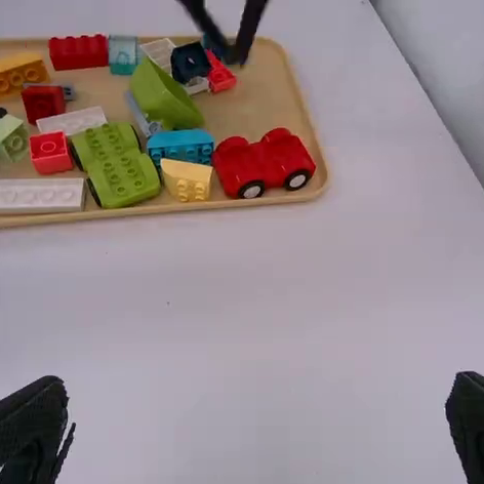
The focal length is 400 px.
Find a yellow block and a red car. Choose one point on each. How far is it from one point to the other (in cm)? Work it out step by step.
Yellow block: at (187, 178), depth ≈ 35.8 cm
Red car: at (273, 162), depth ≈ 38.6 cm
Gap across the image ≈ 8.0 cm
Depth gap = 38.6 − 35.8 = 2.8 cm
Distance = √(gap across the image² + depth gap²) = √(8.0² + 2.8²) = 8.5 cm
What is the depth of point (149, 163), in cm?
36.7
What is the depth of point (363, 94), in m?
0.505
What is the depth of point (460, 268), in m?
0.383
